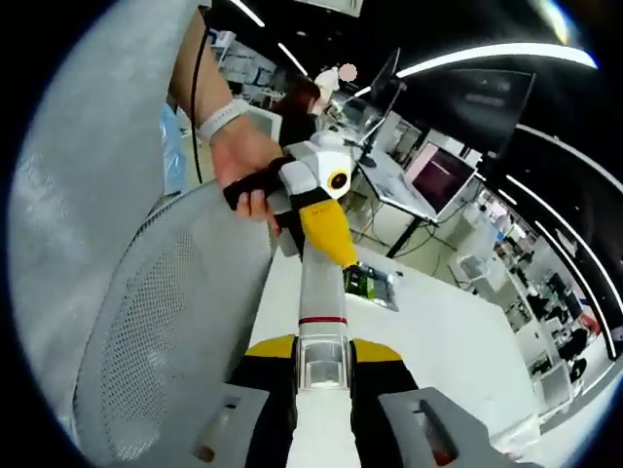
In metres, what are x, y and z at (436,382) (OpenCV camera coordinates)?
(0.227, 0.278, 0.299)

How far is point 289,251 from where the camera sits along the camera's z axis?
202 mm

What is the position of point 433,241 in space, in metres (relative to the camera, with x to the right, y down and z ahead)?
(1.866, -0.051, 3.159)

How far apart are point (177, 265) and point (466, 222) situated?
3.793 m

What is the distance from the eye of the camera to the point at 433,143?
2.332ft

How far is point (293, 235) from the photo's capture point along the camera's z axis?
0.663 ft

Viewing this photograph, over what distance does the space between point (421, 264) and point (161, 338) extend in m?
2.585

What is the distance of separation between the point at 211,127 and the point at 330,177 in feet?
0.508

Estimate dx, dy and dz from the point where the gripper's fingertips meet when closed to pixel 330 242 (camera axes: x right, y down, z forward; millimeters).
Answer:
(-7, -57, 1)

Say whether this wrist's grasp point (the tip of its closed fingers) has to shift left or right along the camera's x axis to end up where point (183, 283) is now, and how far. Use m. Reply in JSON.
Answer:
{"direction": "left", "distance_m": 0.159}

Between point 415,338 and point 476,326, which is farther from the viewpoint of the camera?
point 476,326

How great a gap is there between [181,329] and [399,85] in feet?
5.388

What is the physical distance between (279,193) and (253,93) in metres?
4.794

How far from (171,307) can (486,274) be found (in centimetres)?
202.7

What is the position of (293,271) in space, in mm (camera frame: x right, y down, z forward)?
(-56, 50, 373)

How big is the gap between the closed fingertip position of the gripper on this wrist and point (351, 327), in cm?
22.7

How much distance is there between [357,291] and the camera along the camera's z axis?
40.7cm

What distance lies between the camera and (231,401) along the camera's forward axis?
0.046m

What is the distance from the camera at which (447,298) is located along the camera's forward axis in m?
0.552

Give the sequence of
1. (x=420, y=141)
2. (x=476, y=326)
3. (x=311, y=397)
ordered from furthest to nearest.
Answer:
(x=420, y=141) > (x=476, y=326) > (x=311, y=397)

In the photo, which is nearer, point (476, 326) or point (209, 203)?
point (209, 203)

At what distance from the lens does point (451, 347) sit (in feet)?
1.294

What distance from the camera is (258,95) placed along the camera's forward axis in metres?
3.426

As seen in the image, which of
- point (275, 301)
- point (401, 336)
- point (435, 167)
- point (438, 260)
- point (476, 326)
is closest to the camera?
point (275, 301)

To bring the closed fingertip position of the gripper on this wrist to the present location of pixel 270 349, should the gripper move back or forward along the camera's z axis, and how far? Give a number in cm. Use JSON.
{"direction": "back", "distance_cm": 4.3}

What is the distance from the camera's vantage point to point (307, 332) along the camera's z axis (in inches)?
4.06

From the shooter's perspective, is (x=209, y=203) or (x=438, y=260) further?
(x=438, y=260)
